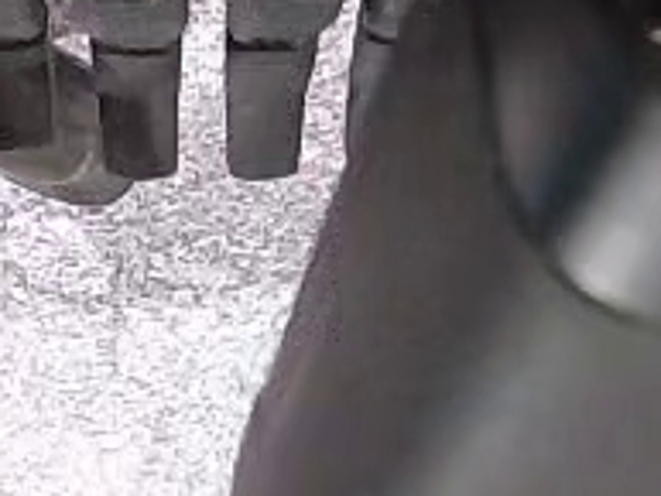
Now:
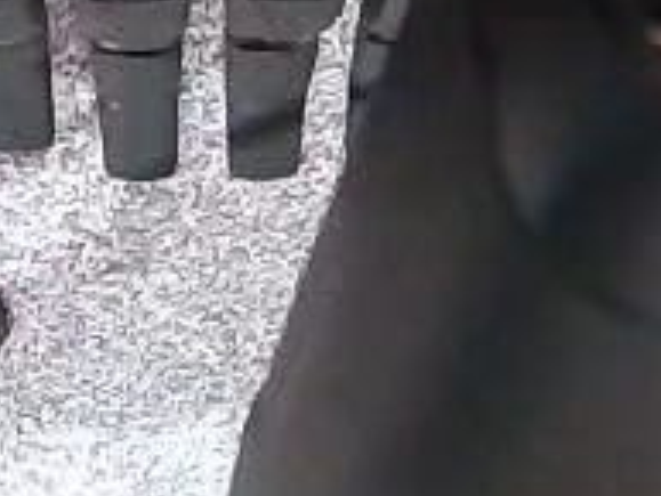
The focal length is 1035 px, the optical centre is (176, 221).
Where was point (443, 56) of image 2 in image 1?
on the gripper
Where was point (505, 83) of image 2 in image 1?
on the gripper
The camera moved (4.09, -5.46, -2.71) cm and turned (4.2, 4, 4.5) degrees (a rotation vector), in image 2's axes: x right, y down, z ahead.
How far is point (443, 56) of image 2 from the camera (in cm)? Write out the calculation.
In image 1: it moves with the camera, so can't triangulate
Depth ~ 5.0 cm
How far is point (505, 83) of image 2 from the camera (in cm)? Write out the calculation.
In image 1: it moves with the camera, so can't triangulate
Depth ~ 4.5 cm
